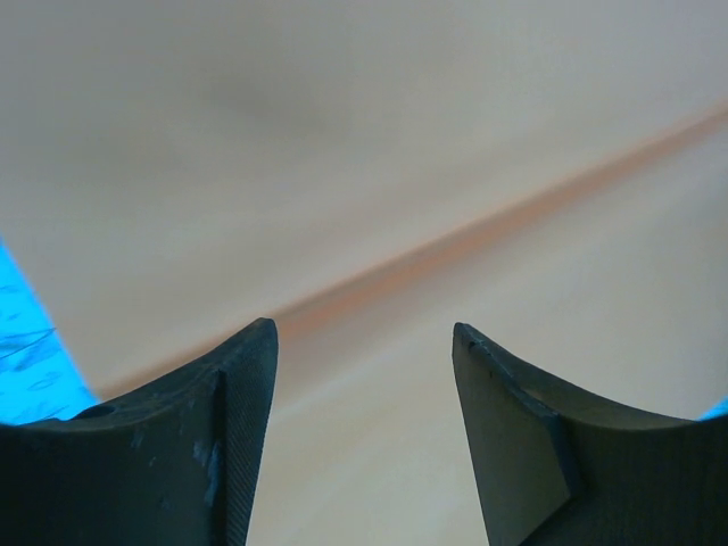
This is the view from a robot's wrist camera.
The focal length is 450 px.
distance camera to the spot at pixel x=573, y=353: 332 mm
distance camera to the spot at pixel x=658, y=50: 312 mm
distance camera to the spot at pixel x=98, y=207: 194 mm
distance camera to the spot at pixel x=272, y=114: 217 mm
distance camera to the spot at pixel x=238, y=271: 223 mm
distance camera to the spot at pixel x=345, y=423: 264 mm
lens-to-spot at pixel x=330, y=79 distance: 225 mm
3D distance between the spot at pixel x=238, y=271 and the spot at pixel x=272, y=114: 79 mm
